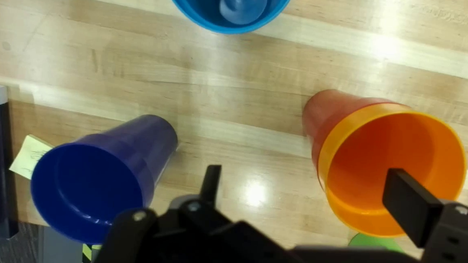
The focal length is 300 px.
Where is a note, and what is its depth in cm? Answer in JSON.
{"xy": [37, 147], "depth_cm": 37.1}
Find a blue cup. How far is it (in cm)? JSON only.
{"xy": [96, 175], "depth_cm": 29.2}
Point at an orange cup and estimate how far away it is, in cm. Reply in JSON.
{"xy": [404, 145], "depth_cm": 23.5}
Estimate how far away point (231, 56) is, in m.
0.341
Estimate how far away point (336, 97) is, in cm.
28.9
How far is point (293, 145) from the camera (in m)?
0.373
